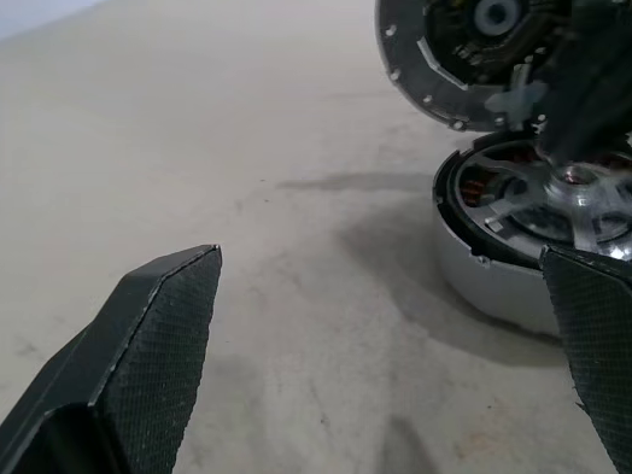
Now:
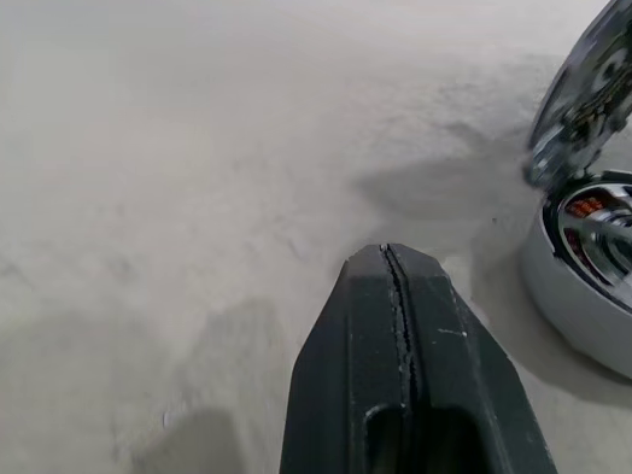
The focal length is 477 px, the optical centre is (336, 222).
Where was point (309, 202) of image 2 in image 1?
[313, 235]
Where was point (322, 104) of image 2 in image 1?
[323, 130]
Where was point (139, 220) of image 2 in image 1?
hidden
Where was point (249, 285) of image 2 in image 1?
[256, 332]
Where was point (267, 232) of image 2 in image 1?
[272, 273]
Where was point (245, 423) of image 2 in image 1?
out of view
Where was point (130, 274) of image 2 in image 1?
hidden
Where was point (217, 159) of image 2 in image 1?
[222, 206]
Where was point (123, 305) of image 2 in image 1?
hidden
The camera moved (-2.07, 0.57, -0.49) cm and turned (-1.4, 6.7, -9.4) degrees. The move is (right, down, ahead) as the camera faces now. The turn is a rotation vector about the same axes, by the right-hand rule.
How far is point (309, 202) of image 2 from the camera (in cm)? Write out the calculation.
Same point in image 1: (313, 235)
Lens distortion: small
Without the rotation = (313, 235) rotated by (1.4, -6.7, 9.4) degrees = (256, 215)
Shift in x = 256 - 309 = -53 px
Pixels from centre = 256 - 336 = -80 px
Depth = (focal length * move right - pixels from centre * move ahead) / shift = (477 * (-2.07) - (-80) * (-0.49)) / (-53) = (-987.39 - 39.2) / (-53) = -1026.59 / (-53) = 19.4 cm
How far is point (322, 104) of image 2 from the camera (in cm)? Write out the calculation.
Same point in image 1: (323, 130)
Lens distortion: small
Without the rotation = (323, 130) rotated by (1.4, -6.7, 9.4) degrees = (283, 112)
Shift in x = 283 - 322 = -39 px
Pixels from centre = 283 - 336 = -53 px
Depth = (focal length * move right - pixels from centre * move ahead) / shift = (477 * (-2.07) - (-53) * (-0.49)) / (-39) = (-987.39 - 25.97) / (-39) = -1013.36 / (-39) = 26.0 cm
